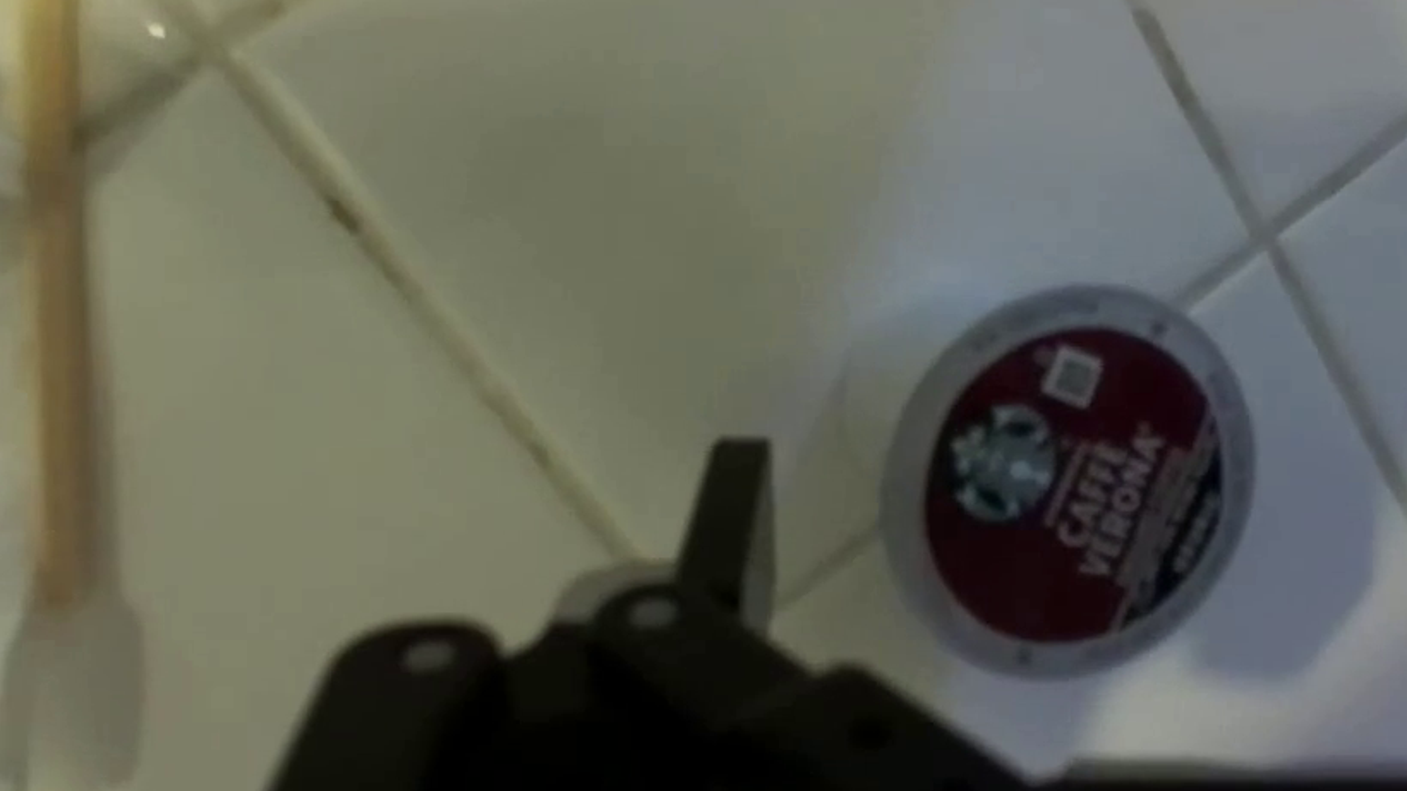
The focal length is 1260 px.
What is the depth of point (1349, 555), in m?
0.227
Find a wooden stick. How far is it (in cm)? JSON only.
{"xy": [54, 153], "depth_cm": 15.5}
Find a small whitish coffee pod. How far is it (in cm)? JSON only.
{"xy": [1069, 484], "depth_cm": 15.6}
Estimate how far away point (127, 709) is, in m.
0.173
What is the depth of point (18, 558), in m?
0.161
